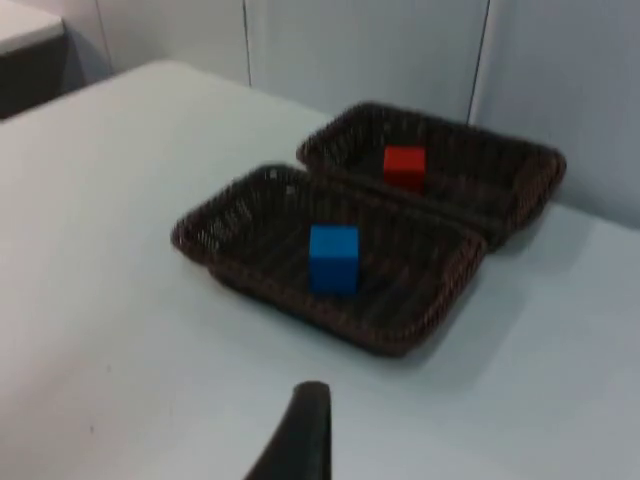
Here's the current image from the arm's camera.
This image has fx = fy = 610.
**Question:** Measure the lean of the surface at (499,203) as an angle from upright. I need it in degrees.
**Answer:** 89

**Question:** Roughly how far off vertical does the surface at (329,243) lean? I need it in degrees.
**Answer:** 90

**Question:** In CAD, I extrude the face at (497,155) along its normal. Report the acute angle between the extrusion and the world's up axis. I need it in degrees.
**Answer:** 73

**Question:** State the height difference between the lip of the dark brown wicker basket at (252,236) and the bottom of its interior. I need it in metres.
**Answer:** 0.05

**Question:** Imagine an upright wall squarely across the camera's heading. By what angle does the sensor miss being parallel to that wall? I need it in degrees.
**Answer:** 38

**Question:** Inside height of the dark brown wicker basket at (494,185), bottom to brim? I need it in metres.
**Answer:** 0.06

